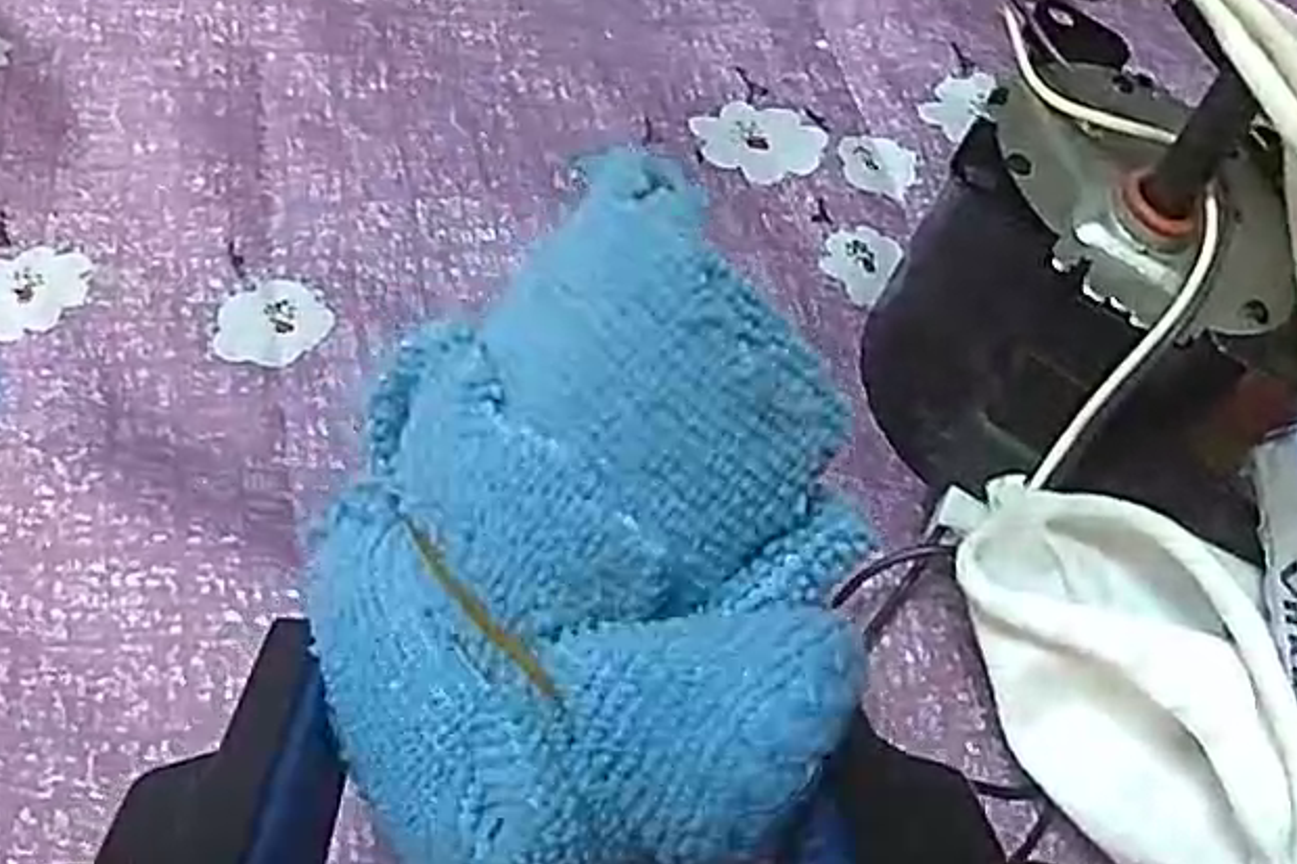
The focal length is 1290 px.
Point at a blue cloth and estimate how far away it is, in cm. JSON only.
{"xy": [582, 651], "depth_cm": 9.4}
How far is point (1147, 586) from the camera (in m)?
0.152
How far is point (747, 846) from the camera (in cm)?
8.9
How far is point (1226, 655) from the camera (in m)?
0.146
